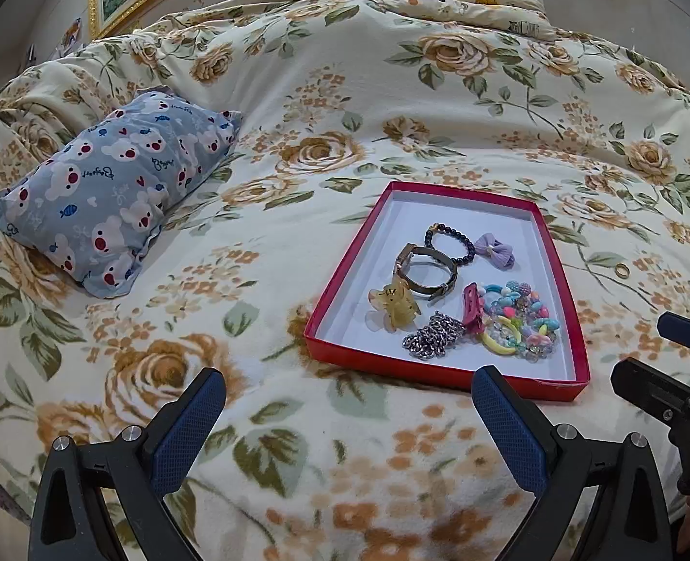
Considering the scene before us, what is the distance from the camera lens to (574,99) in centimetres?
45.0

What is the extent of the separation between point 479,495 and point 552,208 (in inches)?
16.95

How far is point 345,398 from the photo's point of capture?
0.19 meters

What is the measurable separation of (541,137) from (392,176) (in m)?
0.38

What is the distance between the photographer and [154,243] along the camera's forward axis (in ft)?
1.53

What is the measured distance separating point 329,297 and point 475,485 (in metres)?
0.18

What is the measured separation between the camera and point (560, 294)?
0.23 metres

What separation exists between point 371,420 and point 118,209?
0.47 meters

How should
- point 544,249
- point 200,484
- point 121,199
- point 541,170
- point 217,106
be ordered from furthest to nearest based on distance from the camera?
1. point 217,106
2. point 541,170
3. point 121,199
4. point 544,249
5. point 200,484

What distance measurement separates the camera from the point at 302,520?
0.415 feet

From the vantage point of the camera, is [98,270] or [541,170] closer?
[98,270]

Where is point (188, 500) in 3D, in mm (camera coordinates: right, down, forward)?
(-113, 157, 148)

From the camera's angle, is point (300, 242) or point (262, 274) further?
point (300, 242)

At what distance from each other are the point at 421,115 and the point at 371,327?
1.685ft

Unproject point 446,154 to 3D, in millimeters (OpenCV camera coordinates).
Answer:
(213, -266, 562)

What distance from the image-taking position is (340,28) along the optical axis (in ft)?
1.61

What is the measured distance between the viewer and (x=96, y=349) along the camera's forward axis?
0.27m

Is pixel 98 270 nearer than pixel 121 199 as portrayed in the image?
Yes

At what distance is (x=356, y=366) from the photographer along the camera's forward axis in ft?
0.68

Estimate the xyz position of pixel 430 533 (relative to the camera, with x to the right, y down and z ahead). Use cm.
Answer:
(4.2, 12.5, 10.4)

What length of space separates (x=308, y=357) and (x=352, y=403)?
70 millimetres

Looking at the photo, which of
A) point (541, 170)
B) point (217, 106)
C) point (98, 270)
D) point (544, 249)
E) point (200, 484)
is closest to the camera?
point (200, 484)

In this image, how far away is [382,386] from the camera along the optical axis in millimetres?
195
